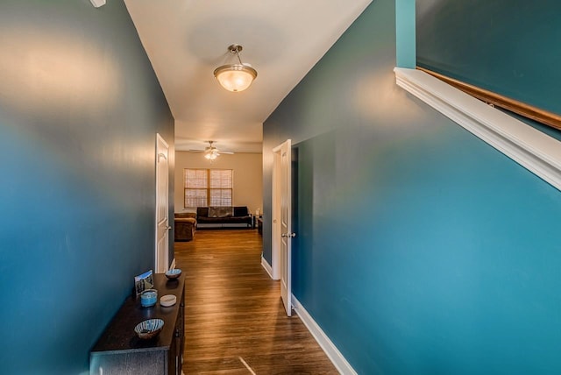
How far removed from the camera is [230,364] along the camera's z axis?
2.47 meters

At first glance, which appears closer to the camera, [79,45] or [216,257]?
[79,45]

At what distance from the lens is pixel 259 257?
6289mm

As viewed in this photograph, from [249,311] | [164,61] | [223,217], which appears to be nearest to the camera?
[164,61]

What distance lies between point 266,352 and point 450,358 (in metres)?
1.76

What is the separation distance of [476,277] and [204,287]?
12.6 ft

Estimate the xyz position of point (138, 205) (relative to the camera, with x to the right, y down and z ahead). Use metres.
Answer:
(-1.16, 0.15, 2.36)

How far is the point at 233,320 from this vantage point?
3295mm

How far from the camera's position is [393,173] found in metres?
1.76

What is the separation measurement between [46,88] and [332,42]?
84.7 inches

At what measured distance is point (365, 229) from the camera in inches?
80.7

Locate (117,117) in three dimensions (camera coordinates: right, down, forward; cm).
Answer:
(-99, -42, 175)

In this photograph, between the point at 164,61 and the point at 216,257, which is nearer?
the point at 164,61

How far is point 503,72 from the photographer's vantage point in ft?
5.29

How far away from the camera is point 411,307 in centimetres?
161

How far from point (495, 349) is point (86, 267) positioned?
1.76 meters

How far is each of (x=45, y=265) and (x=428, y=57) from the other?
107 inches

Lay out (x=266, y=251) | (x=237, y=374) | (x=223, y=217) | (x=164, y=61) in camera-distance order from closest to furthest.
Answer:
(x=237, y=374), (x=164, y=61), (x=266, y=251), (x=223, y=217)

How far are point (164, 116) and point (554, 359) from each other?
165 inches

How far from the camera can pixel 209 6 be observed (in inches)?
79.3

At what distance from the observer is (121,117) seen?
72.4 inches

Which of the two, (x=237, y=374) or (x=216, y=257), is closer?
(x=237, y=374)

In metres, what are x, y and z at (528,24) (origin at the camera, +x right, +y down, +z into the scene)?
(1.29, -0.85, 1.50)
